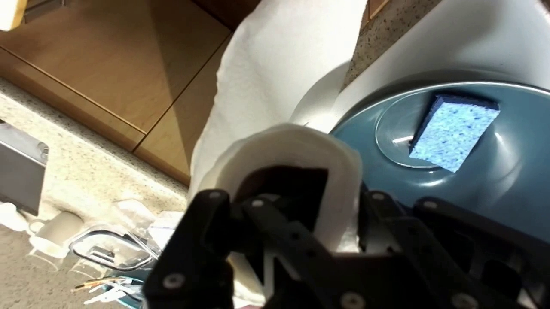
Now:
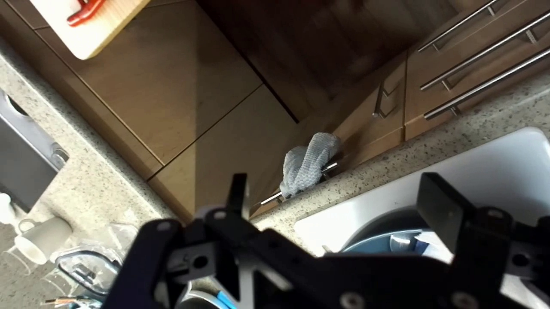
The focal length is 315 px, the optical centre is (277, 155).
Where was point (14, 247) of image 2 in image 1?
[34, 249]
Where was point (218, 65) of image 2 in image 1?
[177, 23]
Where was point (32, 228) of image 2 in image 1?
[42, 226]
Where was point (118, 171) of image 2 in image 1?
[98, 148]
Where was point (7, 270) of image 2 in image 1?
[38, 272]
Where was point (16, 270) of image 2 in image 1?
[46, 270]
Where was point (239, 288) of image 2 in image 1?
on the gripper
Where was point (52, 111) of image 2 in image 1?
[12, 103]
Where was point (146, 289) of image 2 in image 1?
on the gripper
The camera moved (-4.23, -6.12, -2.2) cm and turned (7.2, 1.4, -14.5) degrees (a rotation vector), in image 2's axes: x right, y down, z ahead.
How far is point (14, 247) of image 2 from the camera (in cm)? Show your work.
In image 1: (34, 249)
Lens distortion: small
Without the rotation = (34, 249) rotated by (-7.2, -1.4, 14.5) degrees = (-9, 226)
Shift in x = -9 - 14 = -23 px
Pixels from centre = -9 - 277 = -286 px
Depth = (focal length · move right - pixels from centre · move ahead) / shift = (315 · (-4.23) - (-286) · (-2.2)) / (-23) = (-1332.45 - 629.2) / (-23) = -1961.65 / (-23) = 85.3 cm
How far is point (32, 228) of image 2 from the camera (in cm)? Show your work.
In image 1: (42, 226)
Lens distortion: small
Without the rotation = (42, 226) rotated by (-7.2, -1.4, 14.5) degrees = (8, 204)
Shift in x = 8 - 32 = -24 px
Pixels from centre = 8 - 277 = -269 px
Depth = (focal length · move right - pixels from centre · move ahead) / shift = (315 · (-4.23) - (-269) · (-2.2)) / (-24) = (-1332.45 - 591.8) / (-24) = -1924.25 / (-24) = 80.2 cm
